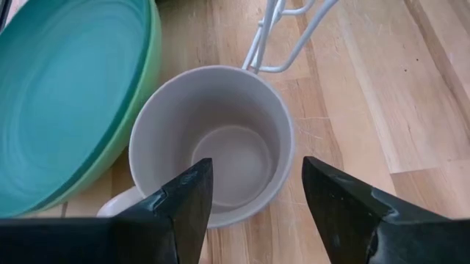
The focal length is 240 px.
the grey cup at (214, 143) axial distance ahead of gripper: 5.1 in
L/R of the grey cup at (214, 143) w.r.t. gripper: left
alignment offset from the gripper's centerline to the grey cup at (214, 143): 1.2 in left, then 1.6 in down
